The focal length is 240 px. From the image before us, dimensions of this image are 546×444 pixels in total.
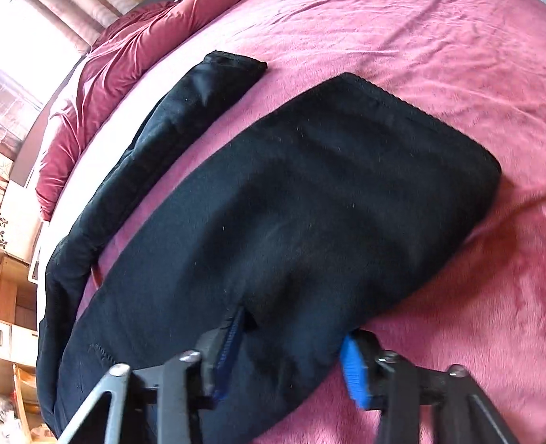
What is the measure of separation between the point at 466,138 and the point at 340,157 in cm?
8.4

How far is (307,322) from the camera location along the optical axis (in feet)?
0.32

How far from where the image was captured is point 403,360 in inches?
2.45

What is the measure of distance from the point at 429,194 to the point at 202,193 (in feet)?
0.43

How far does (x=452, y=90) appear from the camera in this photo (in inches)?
5.57

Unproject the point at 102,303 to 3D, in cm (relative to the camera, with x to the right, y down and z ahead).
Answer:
(-14.8, 6.5, 16.3)

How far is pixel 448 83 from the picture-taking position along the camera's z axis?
0.14 meters

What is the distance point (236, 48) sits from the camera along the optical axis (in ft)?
1.17

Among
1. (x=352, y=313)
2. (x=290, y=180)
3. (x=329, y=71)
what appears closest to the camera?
(x=352, y=313)

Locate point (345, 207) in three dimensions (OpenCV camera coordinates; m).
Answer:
(0.034, -0.007, 0.111)

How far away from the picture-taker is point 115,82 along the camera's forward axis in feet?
2.22

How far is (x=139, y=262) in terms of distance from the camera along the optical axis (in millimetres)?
160

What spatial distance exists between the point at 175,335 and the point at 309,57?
0.943 ft

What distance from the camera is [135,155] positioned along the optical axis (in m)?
0.20

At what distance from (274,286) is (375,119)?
0.11 meters

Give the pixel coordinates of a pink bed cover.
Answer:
(488,88)

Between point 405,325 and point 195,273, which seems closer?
point 405,325

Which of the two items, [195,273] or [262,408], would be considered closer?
[262,408]

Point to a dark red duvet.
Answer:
[132,40]
